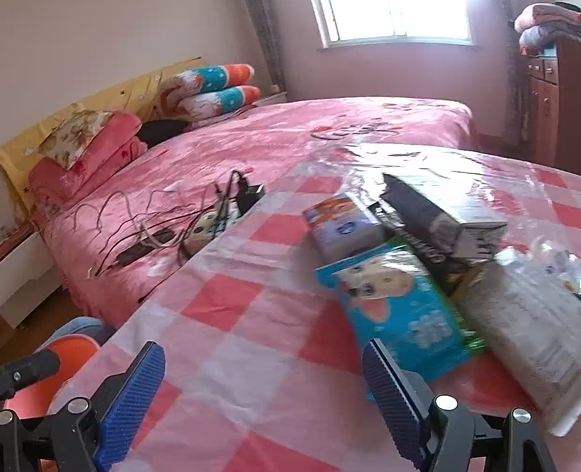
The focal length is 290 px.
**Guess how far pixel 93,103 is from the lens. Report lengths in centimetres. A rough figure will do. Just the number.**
158

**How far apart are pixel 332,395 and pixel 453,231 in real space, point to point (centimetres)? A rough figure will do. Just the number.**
13

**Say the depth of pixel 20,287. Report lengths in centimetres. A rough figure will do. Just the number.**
104

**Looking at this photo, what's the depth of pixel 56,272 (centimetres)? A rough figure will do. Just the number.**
128

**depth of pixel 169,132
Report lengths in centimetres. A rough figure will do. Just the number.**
176

